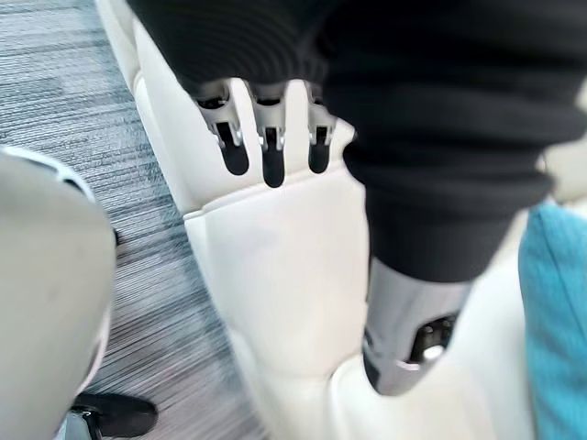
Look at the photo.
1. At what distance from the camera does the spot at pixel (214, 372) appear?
around 59.8 cm
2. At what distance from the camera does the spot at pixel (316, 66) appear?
around 6.4 cm
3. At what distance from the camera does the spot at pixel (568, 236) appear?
around 19.8 cm
